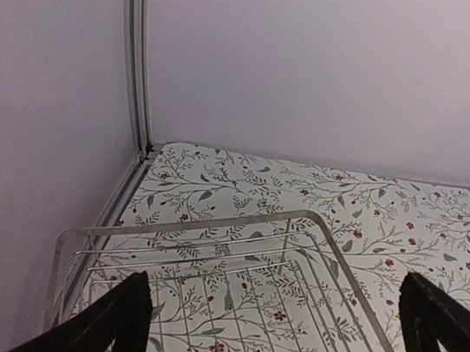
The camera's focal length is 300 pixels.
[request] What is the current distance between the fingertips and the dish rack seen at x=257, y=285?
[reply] 31.2 cm
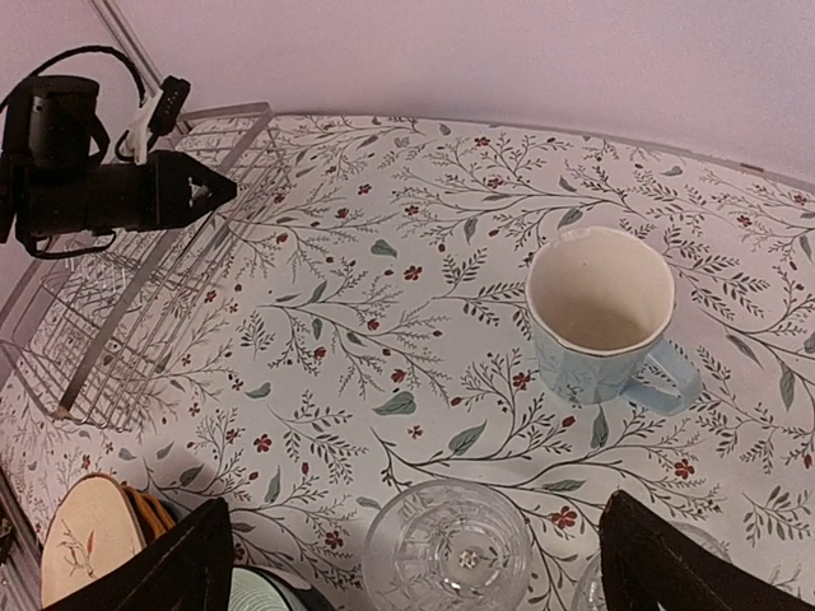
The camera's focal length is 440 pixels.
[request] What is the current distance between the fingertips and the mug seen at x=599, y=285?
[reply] 21.1 cm
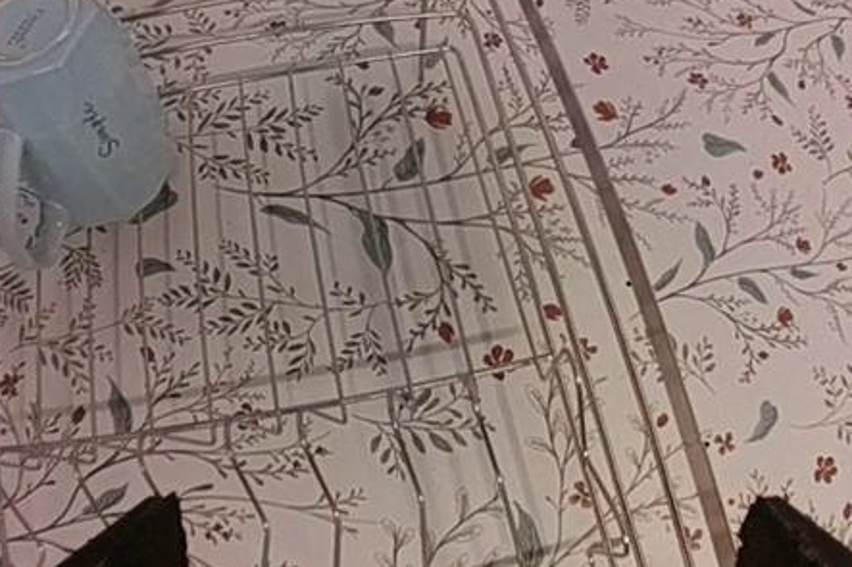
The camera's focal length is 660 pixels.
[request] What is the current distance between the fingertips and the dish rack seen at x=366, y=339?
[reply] 23.4 cm
